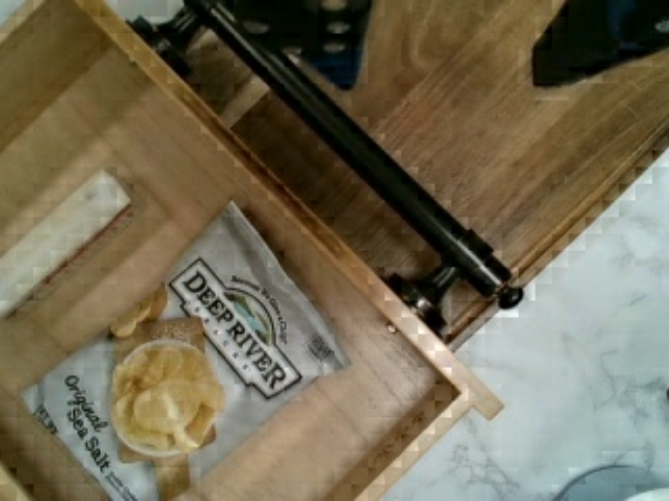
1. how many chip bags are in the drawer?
Just one
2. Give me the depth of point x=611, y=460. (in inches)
17.2
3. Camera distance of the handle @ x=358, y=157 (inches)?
15.1
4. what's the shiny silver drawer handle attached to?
The handle is dark, nearly black; it's on the wooden drawer front
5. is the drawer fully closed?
No, it's open
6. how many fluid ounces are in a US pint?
There are 16 US fluid ounces in a US pint.
